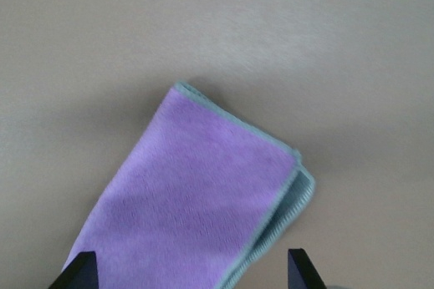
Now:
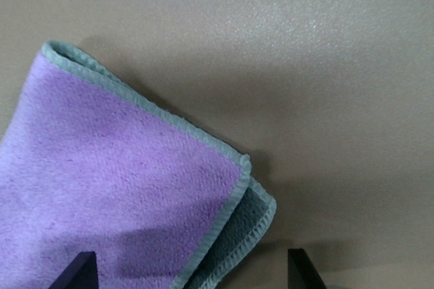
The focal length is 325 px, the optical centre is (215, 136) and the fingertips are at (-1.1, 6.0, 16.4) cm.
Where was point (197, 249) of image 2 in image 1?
[267, 211]
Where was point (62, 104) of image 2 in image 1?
[185, 121]
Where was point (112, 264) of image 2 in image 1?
[208, 226]
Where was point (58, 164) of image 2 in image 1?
[179, 159]
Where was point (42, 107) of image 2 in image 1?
[174, 122]
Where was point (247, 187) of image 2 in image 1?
[299, 170]
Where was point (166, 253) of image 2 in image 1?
[246, 215]
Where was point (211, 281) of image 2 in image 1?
[278, 230]
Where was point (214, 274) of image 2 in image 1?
[280, 226]
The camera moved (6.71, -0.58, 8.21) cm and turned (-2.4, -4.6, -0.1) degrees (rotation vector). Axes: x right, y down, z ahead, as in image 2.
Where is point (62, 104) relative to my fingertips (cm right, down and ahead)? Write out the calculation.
In image 1: (185, 121)
Lens distortion: small
Without the rotation = (185, 121) rotated by (2.4, 4.6, 0.1) degrees = (211, 107)
Disparity in x = 211 - 62 = 149 px
Pixels from centre = 211 - 215 = -4 px
Depth = (focal length · move right - pixels from centre · move ahead) / disparity = (325 · 6.71 - (-4) · 8.21) / 149 = (2180.75 - (-32.84)) / 149 = 2213.59 / 149 = 14.9 cm
Right of the camera = (x - centre x) · depth / focal length = (62 - 215) · 14.9 / 325 = -7.0 cm
Down from the camera = (y - centre y) · depth / focal length = (104 - 136) · 14.9 / 325 = -1.5 cm
Offset = (right, down, depth) - fingertips = (-7.0, -1.5, 14.9) - (-1.1, 6.0, 16.4) = (-5.9, -7.5, -1.5) cm
Would the fingertips close on that exact spot? no
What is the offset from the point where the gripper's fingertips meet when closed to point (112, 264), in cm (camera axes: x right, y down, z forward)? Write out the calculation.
In image 1: (208, 226)
Lens distortion: small
Without the rotation = (208, 226) rotated by (2.4, 4.6, 0.1) degrees = (234, 212)
Disparity in x = 234 - 112 = 122 px
Pixels from centre = 234 - 215 = 19 px
Depth = (focal length · move right - pixels from centre · move ahead) / disparity = (325 · 6.71 - 19 · 8.21) / 122 = (2180.75 - 155.99) / 122 = 2024.76 / 122 = 16.6 cm
Right of the camera = (x - centre x) · depth / focal length = (112 - 215) · 16.6 / 325 = -5.3 cm
Down from the camera = (y - centre y) · depth / focal length = (264 - 136) · 16.6 / 325 = 6.5 cm
Offset = (right, down, depth) - fingertips = (-5.3, 6.5, 16.6) - (-1.1, 6.0, 16.4) = (-4.2, 0.5, 0.2) cm
Would the fingertips close on that exact spot? maybe
